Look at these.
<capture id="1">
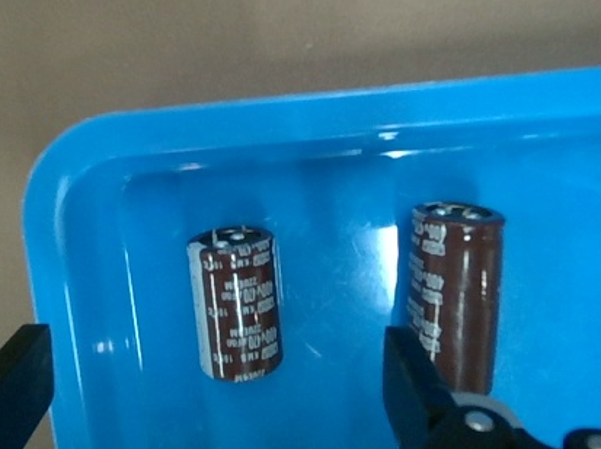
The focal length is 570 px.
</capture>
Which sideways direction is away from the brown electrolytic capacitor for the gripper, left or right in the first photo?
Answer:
left
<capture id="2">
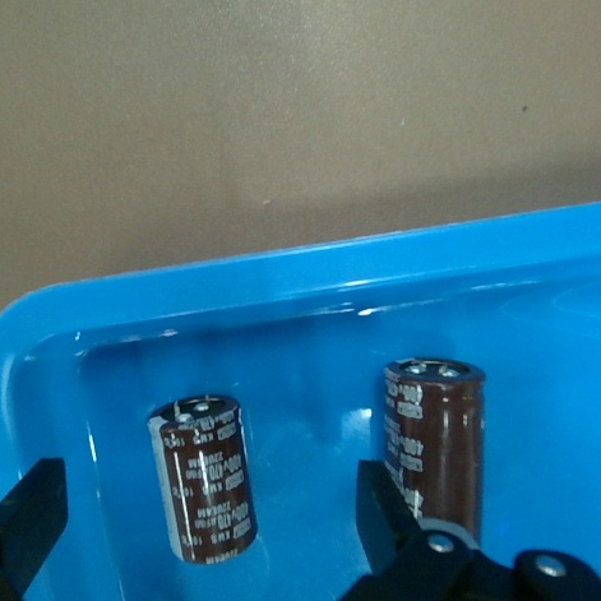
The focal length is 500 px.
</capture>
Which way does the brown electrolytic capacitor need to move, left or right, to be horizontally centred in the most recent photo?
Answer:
right
